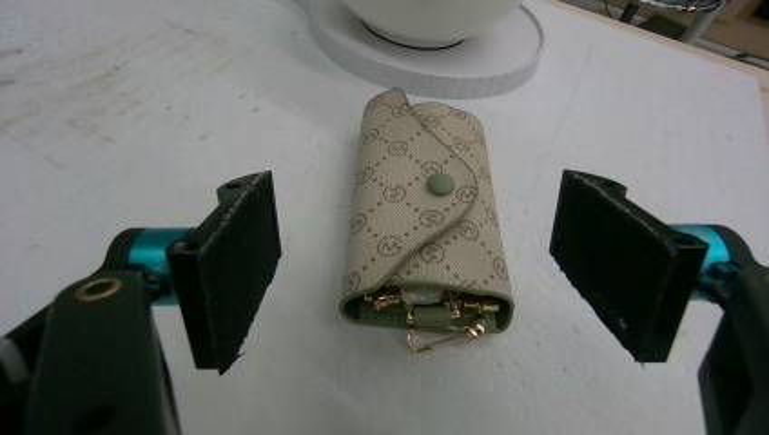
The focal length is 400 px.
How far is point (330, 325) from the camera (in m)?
0.14
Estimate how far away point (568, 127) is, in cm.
23.7
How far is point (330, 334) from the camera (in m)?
0.14
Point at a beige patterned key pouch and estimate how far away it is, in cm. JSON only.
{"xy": [425, 274], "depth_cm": 12.9}
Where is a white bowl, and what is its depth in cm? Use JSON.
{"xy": [419, 22], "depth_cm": 21.6}
